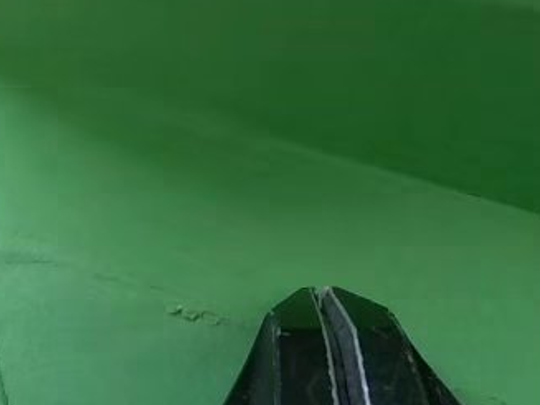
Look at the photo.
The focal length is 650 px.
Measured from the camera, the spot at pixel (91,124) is 12.3 cm away.
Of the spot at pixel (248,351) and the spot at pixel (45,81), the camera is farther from the spot at pixel (45,81).
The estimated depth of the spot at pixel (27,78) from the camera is 13.2 cm.
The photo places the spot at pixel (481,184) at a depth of 11.2 cm.
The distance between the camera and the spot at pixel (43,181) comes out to 11.4 cm.
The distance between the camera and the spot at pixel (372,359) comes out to 6.9 cm.
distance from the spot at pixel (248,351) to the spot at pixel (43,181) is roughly 4.8 cm
